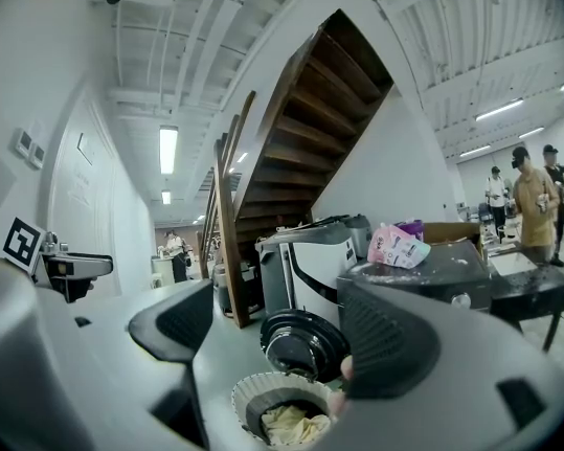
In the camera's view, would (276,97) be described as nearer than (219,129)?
Yes

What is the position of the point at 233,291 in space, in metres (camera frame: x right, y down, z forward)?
(-0.544, 0.767, 1.732)

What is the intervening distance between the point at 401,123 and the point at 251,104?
166.3 cm

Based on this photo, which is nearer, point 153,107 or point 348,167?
point 153,107

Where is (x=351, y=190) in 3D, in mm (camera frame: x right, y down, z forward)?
(899, -433, 1928)

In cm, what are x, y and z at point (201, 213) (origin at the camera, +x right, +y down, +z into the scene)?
(-252.3, -32.1, 460.7)

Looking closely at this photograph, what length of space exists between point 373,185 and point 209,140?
85.96 inches

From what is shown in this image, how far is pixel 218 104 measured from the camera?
1377 millimetres

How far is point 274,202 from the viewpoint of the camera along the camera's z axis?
2079 millimetres

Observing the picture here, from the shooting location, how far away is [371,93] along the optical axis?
1.26 m

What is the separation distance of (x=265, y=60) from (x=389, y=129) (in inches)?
60.05

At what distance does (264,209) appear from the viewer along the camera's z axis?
2019mm

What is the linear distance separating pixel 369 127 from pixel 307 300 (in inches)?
78.05

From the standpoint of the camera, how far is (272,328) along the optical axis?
768mm

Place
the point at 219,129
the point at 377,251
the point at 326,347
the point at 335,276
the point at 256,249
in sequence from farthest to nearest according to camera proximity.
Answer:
the point at 219,129 → the point at 256,249 → the point at 335,276 → the point at 377,251 → the point at 326,347

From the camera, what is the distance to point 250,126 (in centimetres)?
140.0

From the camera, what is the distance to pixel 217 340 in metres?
1.52

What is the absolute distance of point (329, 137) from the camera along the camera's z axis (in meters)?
1.58

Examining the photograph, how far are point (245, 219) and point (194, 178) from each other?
6.320 feet

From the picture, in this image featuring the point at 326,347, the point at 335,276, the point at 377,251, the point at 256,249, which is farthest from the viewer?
the point at 256,249

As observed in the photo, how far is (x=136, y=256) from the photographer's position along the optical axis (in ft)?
7.43

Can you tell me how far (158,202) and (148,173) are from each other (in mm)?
1860
